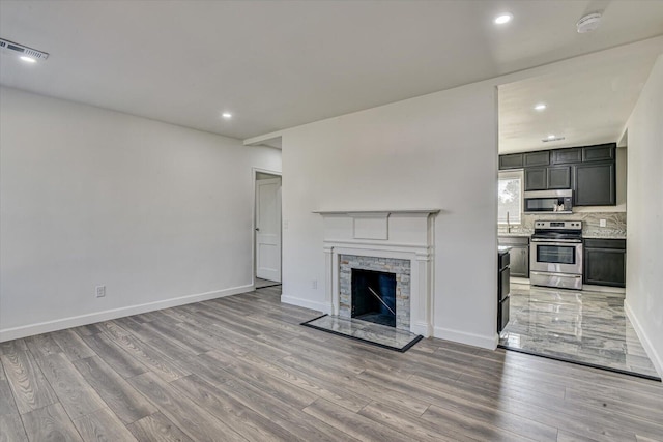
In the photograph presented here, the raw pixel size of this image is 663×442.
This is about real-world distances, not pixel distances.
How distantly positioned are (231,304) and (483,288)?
11.3ft

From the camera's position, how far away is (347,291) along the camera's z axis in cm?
419

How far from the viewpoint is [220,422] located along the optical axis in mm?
2029

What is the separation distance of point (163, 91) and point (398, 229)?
301 centimetres

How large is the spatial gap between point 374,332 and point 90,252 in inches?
140

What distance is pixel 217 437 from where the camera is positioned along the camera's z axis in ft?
6.21

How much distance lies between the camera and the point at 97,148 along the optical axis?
13.1 ft

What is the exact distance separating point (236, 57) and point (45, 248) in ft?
10.1

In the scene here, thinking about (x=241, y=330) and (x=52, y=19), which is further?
(x=241, y=330)

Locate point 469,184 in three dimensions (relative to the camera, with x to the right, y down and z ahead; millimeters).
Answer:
(1416, -371, 3285)

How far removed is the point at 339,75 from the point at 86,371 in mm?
3454

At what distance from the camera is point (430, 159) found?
3539mm

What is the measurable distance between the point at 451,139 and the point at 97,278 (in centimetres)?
452

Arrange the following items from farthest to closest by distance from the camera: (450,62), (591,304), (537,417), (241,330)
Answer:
(591,304) > (241,330) > (450,62) > (537,417)

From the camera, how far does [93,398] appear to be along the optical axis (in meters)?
2.31

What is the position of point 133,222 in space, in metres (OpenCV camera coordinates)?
(-2.67, 0.01, 4.32)

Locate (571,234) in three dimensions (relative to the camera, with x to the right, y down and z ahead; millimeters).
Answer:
(4490, 252, 6008)

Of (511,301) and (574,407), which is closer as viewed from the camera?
(574,407)

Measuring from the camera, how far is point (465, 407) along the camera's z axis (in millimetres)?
2176

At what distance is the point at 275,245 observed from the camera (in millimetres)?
6488

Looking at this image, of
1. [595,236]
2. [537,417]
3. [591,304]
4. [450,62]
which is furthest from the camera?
[595,236]

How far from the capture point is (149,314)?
4312mm

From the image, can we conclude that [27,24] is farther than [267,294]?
No
